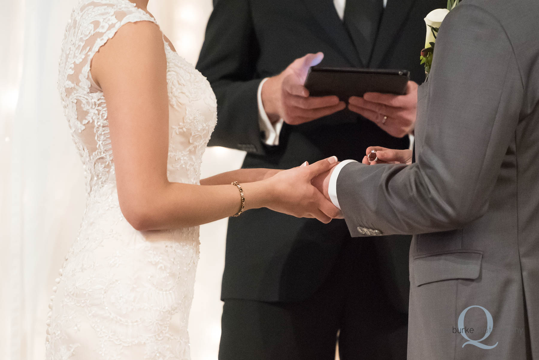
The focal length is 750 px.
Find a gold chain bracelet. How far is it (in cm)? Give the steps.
Pixel: (242, 198)
Edges: (237, 181), (241, 214)
Apparent span = sqrt((241 - 237)**2 + (214 - 181)**2) = 33 px
Actual span ~ 6.4 cm
Distance from the camera = focal length * actual span / apparent span = 750 * 6.4 / 33 = 145.5 cm
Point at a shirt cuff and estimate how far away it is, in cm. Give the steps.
Pixel: (266, 122)
Edges: (260, 81), (274, 145)
Apparent span = sqrt((274 - 260)**2 + (145 - 81)**2) = 66 px
Actual span ~ 15.3 cm
Distance from the camera = focal length * actual span / apparent span = 750 * 15.3 / 66 = 173.9 cm
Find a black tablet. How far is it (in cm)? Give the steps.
Pixel: (354, 81)
Edges: (305, 81), (407, 81)
Apparent span = 407 - 305 = 102 px
Actual span ~ 21.9 cm
Distance from the camera = focal length * actual span / apparent span = 750 * 21.9 / 102 = 161.0 cm
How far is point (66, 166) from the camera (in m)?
2.258
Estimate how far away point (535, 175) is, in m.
1.232
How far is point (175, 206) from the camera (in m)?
1.312
